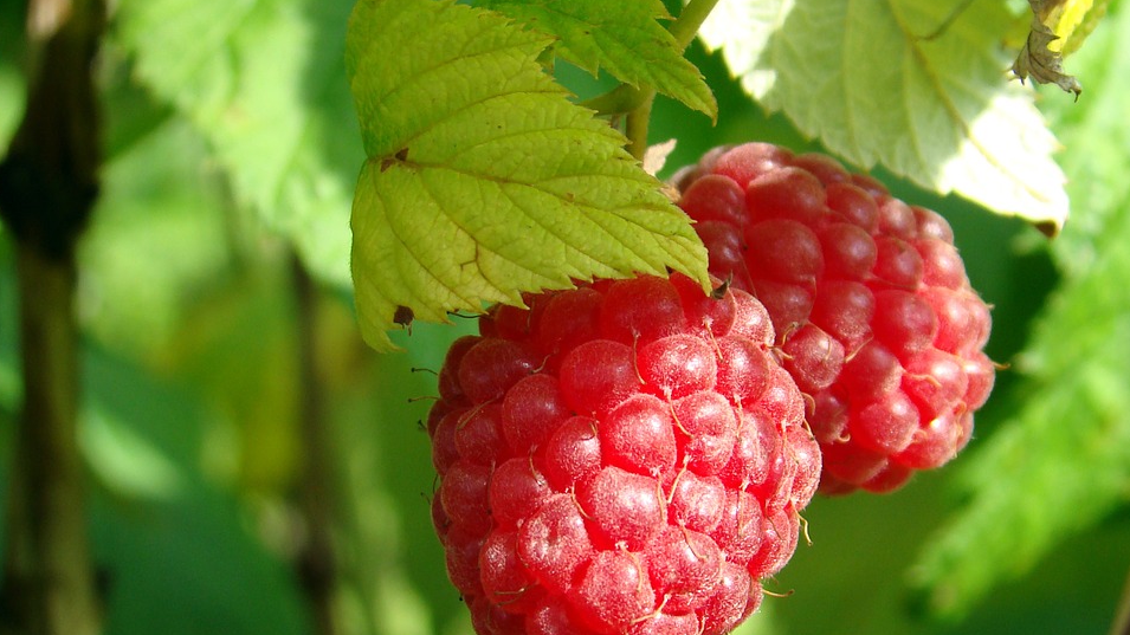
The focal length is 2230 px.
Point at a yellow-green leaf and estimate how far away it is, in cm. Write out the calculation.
Position in the image: (485, 170)
Edge pixels: (349, 40), (701, 277)
Apparent size = √((701 - 349)² + (277 - 40)²) = 424 px
True size ≈ 2.1 cm
Depth = focal length × true size / apparent size = 2230 × 2.1 / 424 = 11.0 cm
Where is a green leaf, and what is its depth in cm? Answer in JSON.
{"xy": [1101, 304], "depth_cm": 17.5}
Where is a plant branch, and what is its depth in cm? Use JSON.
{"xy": [317, 496], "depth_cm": 26.0}
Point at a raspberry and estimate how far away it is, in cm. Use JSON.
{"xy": [617, 477], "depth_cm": 11.1}
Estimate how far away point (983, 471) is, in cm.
17.7
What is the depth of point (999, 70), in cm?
12.2
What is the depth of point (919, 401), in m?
0.120
